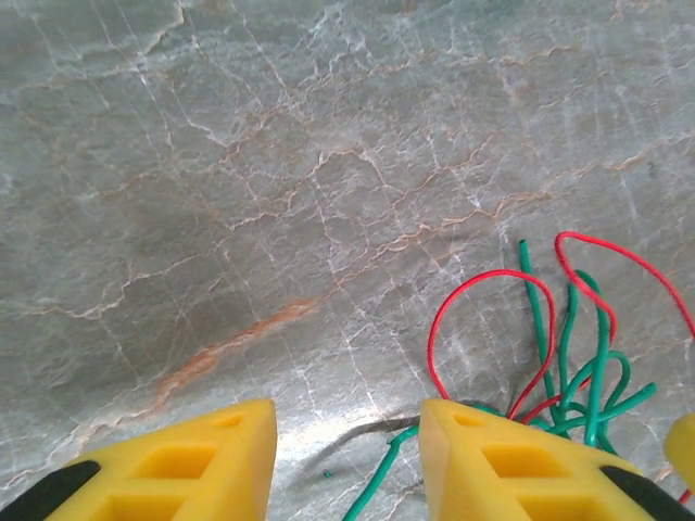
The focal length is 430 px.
Need depth of the point at (251, 333) from the camera.
=> 0.13m.
the depth at the point at (324, 411)?
=> 0.14m.
need distance the point at (175, 238) to the point at (315, 450)
=> 0.08m.
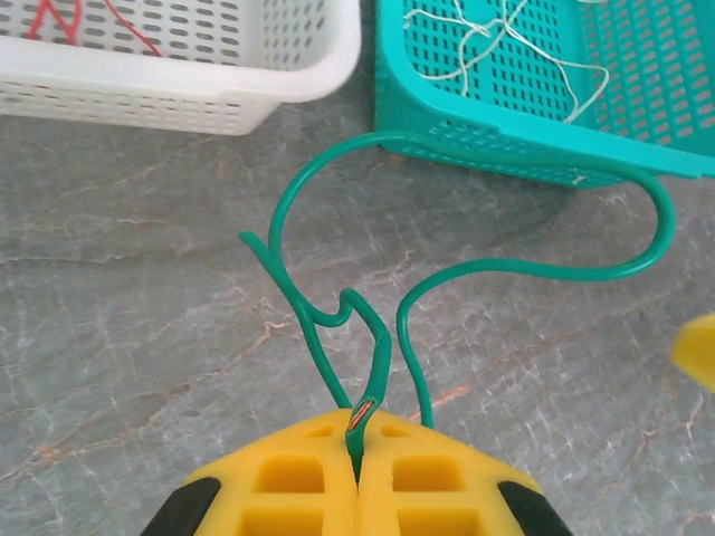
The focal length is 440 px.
Need depth of the point at (162, 481) from the camera.
=> 0.22m.
the depth at the point at (645, 325)?
=> 0.35m.
need distance the grey table at pixel (134, 335) to the point at (549, 125)
=> 0.25m.
